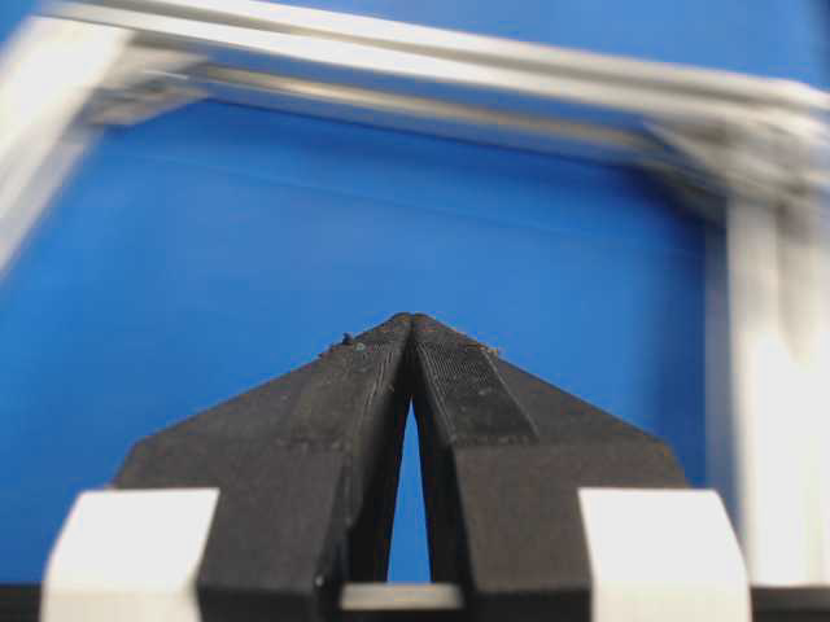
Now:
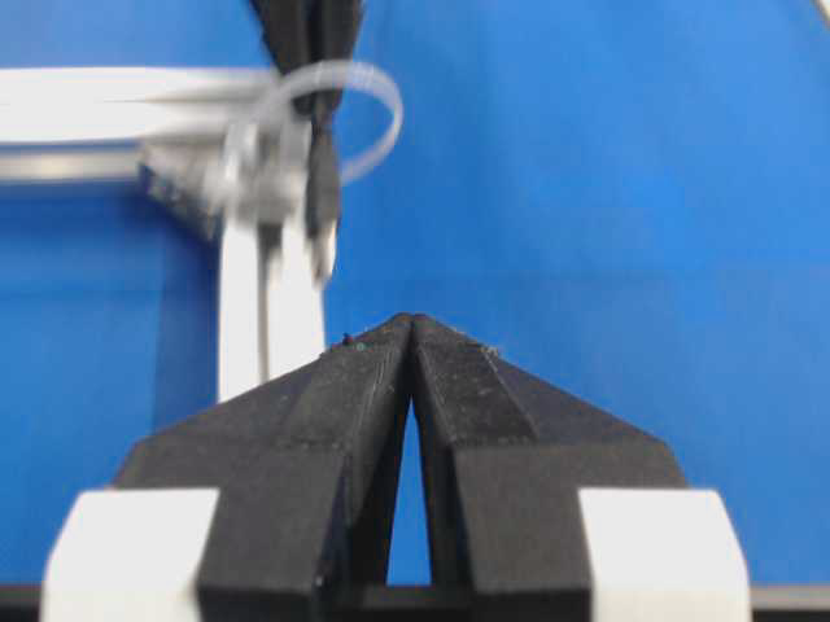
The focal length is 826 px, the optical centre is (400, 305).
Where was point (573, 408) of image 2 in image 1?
on the gripper
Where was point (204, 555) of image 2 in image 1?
on the gripper
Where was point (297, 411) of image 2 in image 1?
on the gripper
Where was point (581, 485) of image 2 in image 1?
on the gripper
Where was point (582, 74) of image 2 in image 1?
out of view
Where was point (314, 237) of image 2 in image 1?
out of view
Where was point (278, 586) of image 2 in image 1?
on the gripper
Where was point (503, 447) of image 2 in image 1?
on the gripper
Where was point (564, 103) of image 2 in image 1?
out of view
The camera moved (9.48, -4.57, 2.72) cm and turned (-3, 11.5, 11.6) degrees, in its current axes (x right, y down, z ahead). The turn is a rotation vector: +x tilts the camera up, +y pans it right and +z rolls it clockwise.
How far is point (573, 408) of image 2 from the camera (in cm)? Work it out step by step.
In image 1: it moves with the camera, so can't triangulate
Depth ≈ 8.9 cm
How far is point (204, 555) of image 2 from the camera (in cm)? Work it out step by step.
In image 1: it moves with the camera, so can't triangulate
Depth ≈ 6.3 cm
